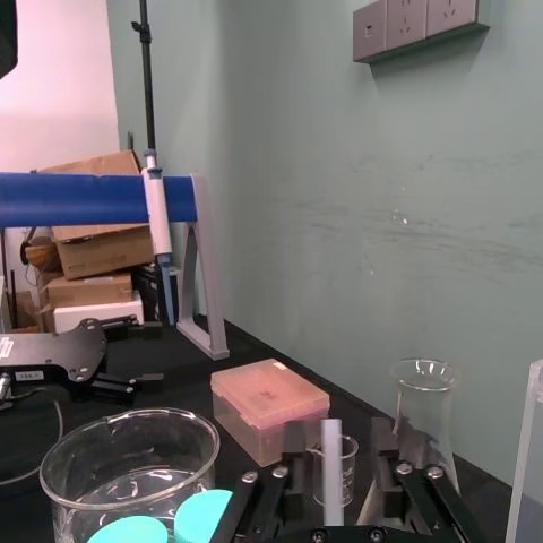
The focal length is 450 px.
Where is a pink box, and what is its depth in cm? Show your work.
Location: (258, 396)
Edge pixels: (230, 432), (293, 373)
Apparent size = sqrt((293 - 230)^2 + (432 - 373)^2) = 86 px
True size: about 9.2 cm
Distance = focal length * true size / apparent size = 450 * 9.2 / 86 = 48.1 cm
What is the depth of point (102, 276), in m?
1.810
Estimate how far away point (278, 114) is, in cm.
112.2
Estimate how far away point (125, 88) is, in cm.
231.8
